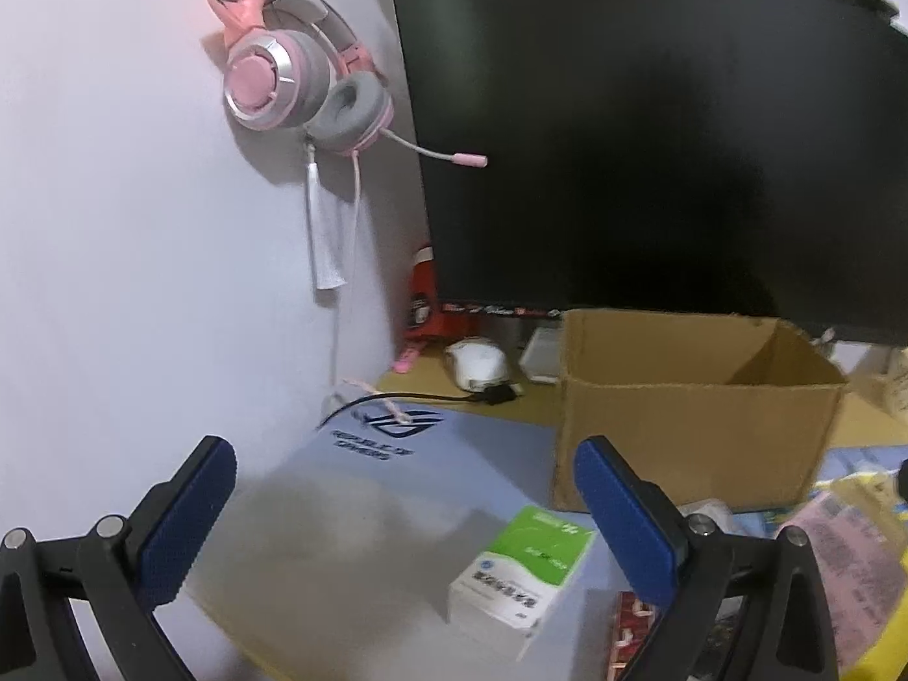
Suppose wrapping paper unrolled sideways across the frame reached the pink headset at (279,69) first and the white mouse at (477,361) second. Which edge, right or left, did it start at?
left
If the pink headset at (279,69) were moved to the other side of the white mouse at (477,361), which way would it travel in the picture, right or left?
right
